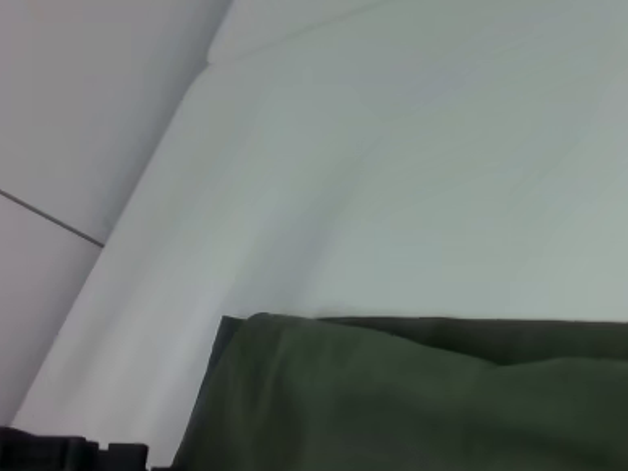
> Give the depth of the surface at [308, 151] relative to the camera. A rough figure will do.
27 in
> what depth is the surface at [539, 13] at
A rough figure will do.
21 in
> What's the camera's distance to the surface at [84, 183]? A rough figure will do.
38 in
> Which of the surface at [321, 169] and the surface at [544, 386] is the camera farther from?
The surface at [321, 169]
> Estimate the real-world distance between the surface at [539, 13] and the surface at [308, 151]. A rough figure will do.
8 in
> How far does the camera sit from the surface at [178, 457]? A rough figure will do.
23 in
